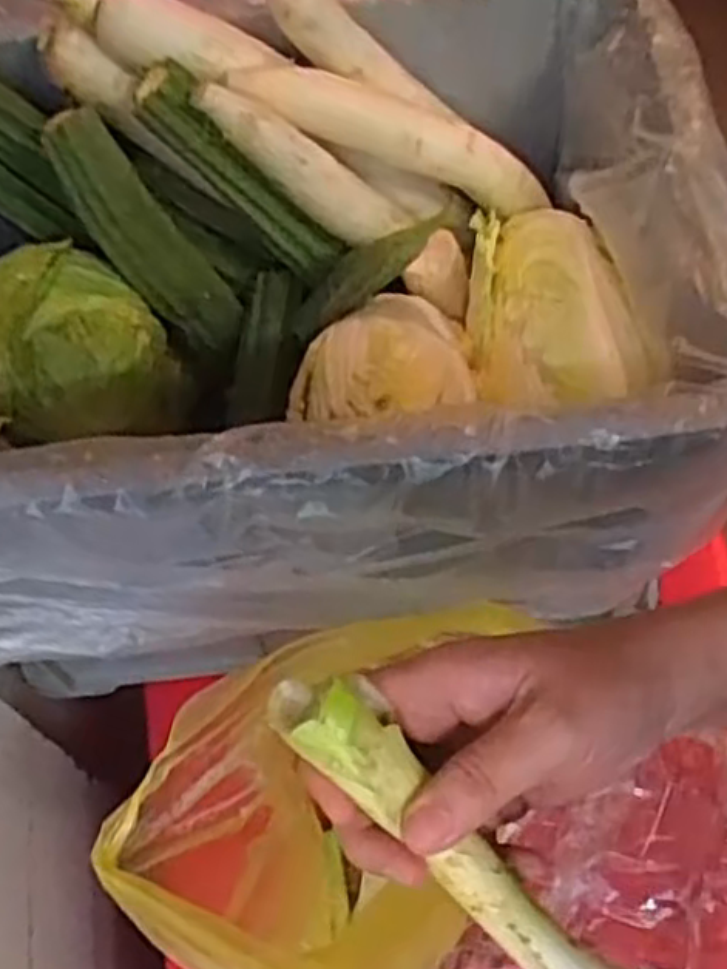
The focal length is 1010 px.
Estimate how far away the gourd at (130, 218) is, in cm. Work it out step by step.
Opposite edges: (49, 120), (231, 353)
True span: about 20.4 cm
Span in the image = sqrt((231 - 49)^2 + (353 - 120)^2) = 296 px
Distance from the camera = focal length * true span / span in the image = 1010 * 20.4 / 296 = 69.6 cm
